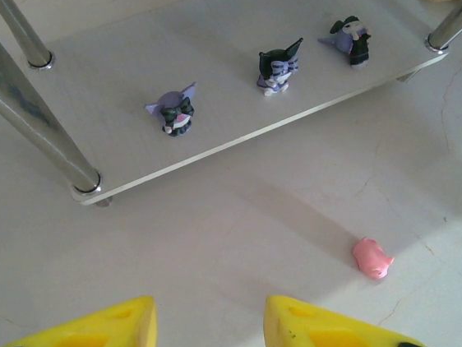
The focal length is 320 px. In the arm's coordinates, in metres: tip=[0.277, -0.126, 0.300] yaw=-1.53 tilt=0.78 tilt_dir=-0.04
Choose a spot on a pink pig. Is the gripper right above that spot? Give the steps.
Pink pig: at (373, 261)
Where the gripper would land: (191, 304)
Offset right in the picture ≈ 0.207 m
Offset up in the picture ≈ 0.044 m
Picture right, in the arm's axes = (cos(yaw), sin(yaw)) = (cos(-1.53), sin(-1.53)) = (0.041, -0.999)
Picture up, in the arm's axes = (-sin(yaw), cos(yaw)) = (0.999, 0.041)
Move = offset right × picture right + offset up × picture up = 0.207 × (0.041, -0.999) + 0.044 × (0.999, 0.041) = (0.052, -0.205) m
New position = tip + move = (0.277, -0.126) + (0.052, -0.205) = (0.329, -0.331) m
Length of the move = √(0.052² + (-0.205)²) = 0.211 m
Lined up (within 0.02 m)? 0.211 ≥ 0.02, so no
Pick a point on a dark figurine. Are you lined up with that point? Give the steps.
Dark figurine: at (173, 109)
Where the gripper would land: (191, 304)
Offset right in the picture ≈ -0.020 m
Offset up in the picture ≈ 0.172 m
Picture right, in the arm's axes = (cos(yaw), sin(yaw)) = (cos(-1.53), sin(-1.53)) = (0.041, -0.999)
Picture up, in the arm's axes = (-sin(yaw), cos(yaw)) = (0.999, 0.041)
Move = offset right × picture right + offset up × picture up = -0.020 × (0.041, -0.999) + 0.172 × (0.999, 0.041) = (0.171, 0.027) m
New position = tip + move = (0.277, -0.126) + (0.171, 0.027) = (0.448, -0.099) m
Length of the move = √(0.171² + 0.027²) = 0.173 m
Lined up (within 0.02 m)? 0.173 ≥ 0.02, so no
